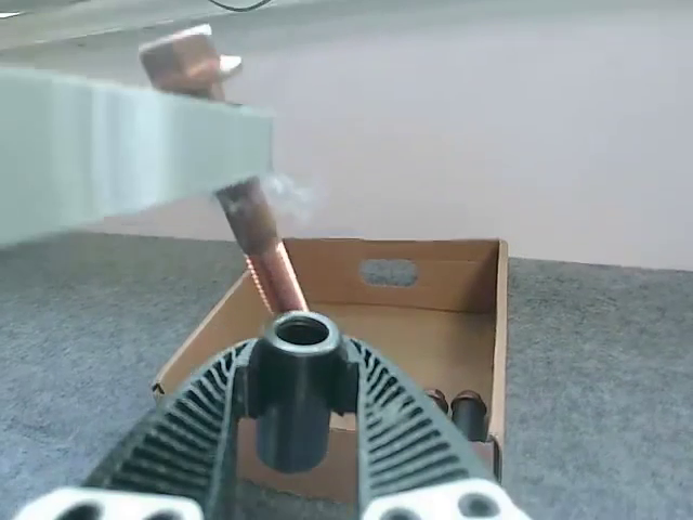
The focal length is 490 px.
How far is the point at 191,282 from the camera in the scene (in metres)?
0.534

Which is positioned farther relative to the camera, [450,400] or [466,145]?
[466,145]

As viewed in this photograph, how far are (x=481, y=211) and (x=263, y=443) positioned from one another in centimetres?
37.0

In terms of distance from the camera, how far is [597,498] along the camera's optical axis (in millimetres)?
247

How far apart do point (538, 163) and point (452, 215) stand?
91mm

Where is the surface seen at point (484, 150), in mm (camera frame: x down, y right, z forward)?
(-95, 113, 424)

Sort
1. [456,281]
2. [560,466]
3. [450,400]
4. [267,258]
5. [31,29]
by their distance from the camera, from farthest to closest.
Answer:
[31,29] > [456,281] > [450,400] > [560,466] > [267,258]

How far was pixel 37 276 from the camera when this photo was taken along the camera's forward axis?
1.982ft

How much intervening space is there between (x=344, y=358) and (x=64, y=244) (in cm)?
70.3

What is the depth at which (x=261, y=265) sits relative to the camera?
0.113m

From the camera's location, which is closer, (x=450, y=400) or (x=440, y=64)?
(x=450, y=400)

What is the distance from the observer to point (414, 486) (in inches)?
3.14

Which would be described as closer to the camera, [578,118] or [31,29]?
[578,118]

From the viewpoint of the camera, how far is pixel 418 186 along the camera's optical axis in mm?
466

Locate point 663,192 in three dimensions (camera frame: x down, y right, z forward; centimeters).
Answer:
(-5.3, 24.3, 38.5)

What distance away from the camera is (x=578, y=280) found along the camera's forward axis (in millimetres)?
421

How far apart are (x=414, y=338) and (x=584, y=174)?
0.195m

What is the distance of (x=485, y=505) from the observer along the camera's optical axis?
0.244 feet

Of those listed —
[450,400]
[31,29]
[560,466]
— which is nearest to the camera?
[560,466]

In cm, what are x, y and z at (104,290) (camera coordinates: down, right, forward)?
(3.4, -27.6, 54.5)

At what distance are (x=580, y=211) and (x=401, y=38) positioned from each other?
0.210 m

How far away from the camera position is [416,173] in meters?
0.460

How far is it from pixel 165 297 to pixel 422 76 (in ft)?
1.098
